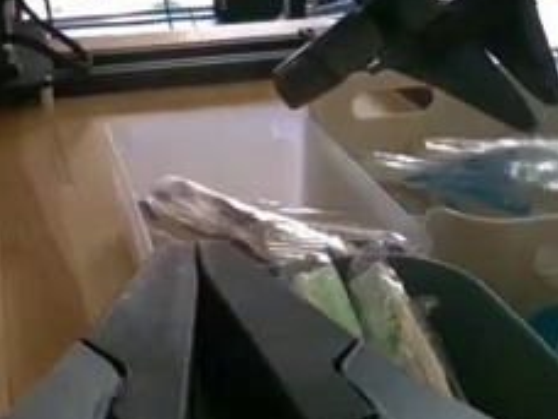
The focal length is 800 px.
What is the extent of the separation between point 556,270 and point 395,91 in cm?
21.0

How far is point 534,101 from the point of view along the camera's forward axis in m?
0.49

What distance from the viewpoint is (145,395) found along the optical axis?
0.06m

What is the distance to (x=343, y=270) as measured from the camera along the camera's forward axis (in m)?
0.32

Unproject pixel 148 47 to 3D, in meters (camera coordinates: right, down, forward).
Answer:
(-0.129, -0.158, 0.759)

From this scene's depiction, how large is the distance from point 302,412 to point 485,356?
252 millimetres

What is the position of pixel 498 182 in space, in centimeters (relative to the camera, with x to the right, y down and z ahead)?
(11.0, -1.5, 43.9)

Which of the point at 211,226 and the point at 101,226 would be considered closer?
the point at 211,226

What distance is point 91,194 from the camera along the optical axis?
527 mm

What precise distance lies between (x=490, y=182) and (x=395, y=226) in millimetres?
80

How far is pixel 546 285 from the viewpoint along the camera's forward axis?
37.0cm

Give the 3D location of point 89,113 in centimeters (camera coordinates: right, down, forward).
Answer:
(-16.1, -8.0, 65.1)

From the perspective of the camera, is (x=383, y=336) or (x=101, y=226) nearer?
(x=383, y=336)

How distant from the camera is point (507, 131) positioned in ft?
1.76

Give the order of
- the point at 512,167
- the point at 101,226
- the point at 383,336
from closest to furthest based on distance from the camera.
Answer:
the point at 383,336 → the point at 512,167 → the point at 101,226

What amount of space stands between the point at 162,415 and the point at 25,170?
0.52 meters

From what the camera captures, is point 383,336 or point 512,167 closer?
point 383,336

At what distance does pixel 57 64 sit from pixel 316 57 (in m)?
0.41

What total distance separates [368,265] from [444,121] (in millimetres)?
252

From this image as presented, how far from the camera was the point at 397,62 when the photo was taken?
0.37 metres

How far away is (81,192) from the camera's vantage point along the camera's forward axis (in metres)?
0.53

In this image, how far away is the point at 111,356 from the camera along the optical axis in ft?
0.23

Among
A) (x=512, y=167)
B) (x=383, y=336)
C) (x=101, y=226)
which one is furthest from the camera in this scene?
(x=101, y=226)
